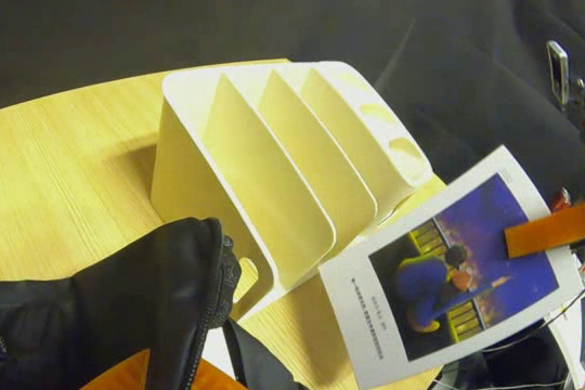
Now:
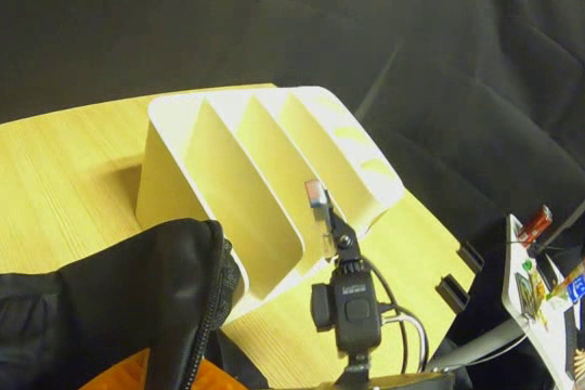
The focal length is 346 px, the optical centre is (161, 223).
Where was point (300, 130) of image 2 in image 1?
[324, 106]
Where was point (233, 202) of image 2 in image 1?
[256, 182]
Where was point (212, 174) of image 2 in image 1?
[233, 154]
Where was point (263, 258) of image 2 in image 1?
[288, 243]
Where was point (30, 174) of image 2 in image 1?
[37, 160]
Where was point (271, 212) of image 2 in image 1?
[296, 193]
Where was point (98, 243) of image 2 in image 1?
[110, 230]
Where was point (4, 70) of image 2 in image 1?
[5, 52]
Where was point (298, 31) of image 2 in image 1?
[312, 6]
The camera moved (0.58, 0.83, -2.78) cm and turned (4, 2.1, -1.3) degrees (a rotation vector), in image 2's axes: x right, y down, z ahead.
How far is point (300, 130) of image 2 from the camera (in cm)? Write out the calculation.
Match in image 1: (324, 106)
Lens distortion: too large to triangulate
Depth by eye ≈ 47.2 cm
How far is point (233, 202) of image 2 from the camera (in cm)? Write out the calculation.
Match in image 1: (256, 182)
Lens distortion: too large to triangulate
Depth by eye ≈ 40.8 cm
